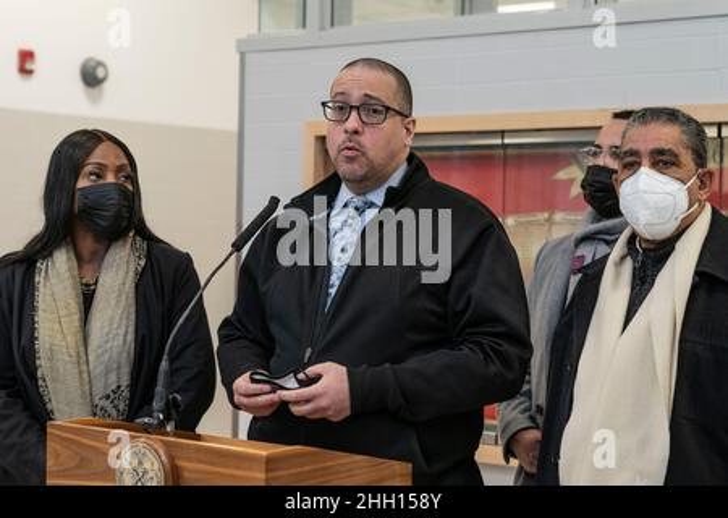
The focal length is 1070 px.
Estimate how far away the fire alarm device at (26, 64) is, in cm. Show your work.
Endpoints: (26, 48), (26, 76)
Actual span ≈ 15.5 cm
Span in the image = 76 - 48 = 28 px
Depth = focal length · actual span / span in the image = 1070 · 15.5 / 28 = 592.3 cm
